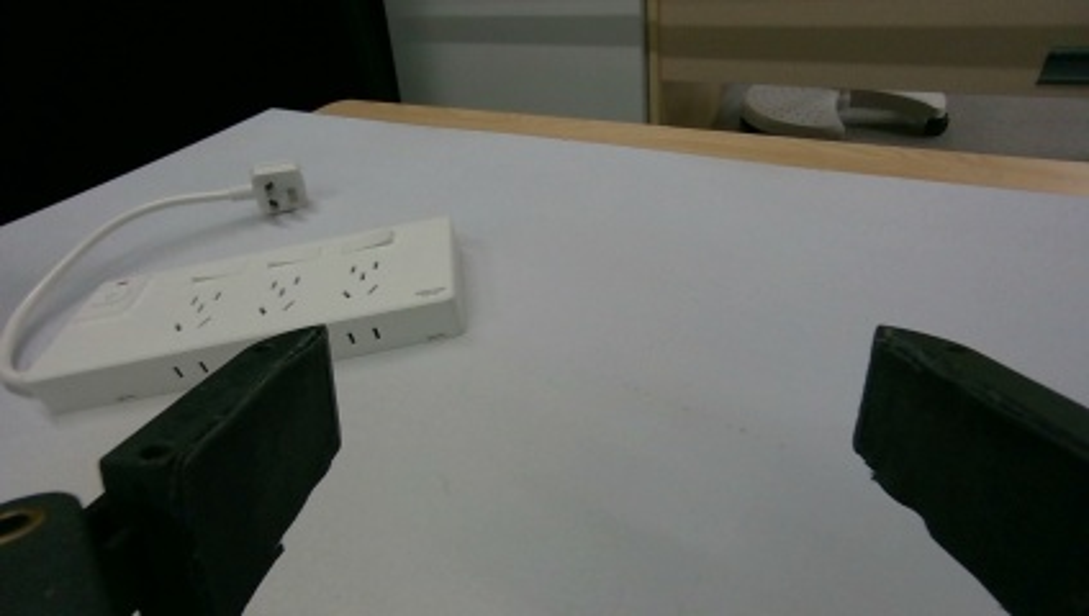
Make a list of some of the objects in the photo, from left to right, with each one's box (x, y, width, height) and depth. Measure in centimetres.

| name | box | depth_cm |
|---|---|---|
| white power strip | [28, 218, 434, 193] | 28.5 |
| white power plug | [252, 162, 56, 51] | 41.3 |
| white shoe | [742, 85, 206, 54] | 173.5 |

